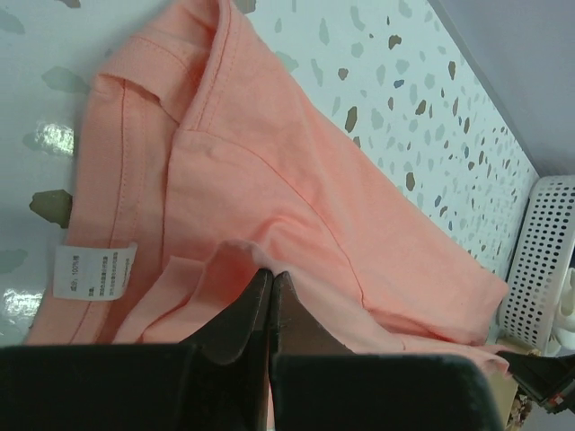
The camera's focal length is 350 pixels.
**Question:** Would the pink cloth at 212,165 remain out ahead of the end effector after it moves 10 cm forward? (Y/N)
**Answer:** N

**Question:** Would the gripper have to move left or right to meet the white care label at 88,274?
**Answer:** left

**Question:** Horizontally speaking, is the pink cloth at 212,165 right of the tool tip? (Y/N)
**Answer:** N

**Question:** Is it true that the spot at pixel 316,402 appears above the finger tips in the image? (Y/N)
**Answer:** N

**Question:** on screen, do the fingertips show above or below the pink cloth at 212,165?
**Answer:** below

